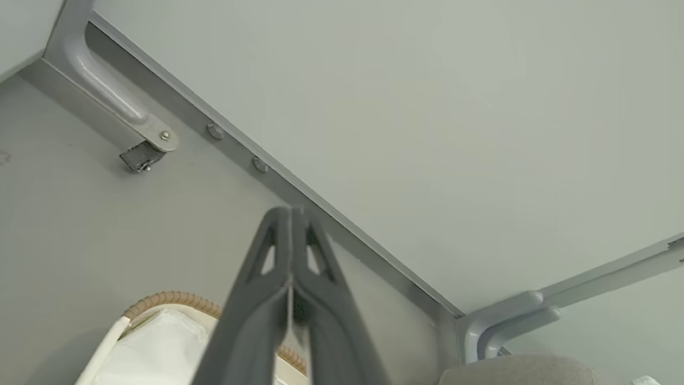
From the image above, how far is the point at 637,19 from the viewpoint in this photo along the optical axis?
56.4 cm

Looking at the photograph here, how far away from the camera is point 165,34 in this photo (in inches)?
24.22

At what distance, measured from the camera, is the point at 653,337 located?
96.3cm

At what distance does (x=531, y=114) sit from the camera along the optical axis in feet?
2.166

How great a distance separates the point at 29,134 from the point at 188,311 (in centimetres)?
35.0

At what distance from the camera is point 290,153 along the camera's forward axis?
74.0 centimetres

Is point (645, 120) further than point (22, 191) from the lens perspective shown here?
Yes

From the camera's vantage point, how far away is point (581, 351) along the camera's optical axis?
1.016 meters

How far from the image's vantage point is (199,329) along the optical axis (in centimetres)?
43.0

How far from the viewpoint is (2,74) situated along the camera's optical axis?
43.3 centimetres

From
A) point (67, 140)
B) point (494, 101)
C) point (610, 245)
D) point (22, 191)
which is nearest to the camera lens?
point (22, 191)

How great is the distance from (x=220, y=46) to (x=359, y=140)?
266 mm

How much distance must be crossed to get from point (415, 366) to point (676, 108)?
24.06 inches

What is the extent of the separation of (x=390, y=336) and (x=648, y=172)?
1.693 ft

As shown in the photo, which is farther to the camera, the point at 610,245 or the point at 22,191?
the point at 610,245

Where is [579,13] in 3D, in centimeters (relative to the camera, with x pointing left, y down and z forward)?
(-29.3, -22.2, 56.4)

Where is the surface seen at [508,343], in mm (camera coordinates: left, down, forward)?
(-382, 350, 1029)

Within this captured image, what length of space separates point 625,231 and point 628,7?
0.396m

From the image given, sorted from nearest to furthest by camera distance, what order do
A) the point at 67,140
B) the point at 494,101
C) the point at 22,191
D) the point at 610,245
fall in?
the point at 22,191 < the point at 67,140 < the point at 494,101 < the point at 610,245

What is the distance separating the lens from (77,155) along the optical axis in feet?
1.809

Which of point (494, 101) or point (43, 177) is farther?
point (494, 101)

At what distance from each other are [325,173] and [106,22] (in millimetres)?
436

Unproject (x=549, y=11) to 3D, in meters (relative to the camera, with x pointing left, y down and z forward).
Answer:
(-0.258, -0.227, 0.566)
